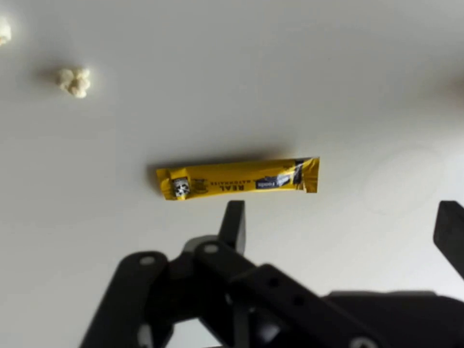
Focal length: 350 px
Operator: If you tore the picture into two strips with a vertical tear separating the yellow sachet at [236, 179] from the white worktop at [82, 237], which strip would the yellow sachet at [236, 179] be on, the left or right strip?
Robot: right
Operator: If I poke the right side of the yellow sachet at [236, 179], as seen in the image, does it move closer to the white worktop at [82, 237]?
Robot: yes
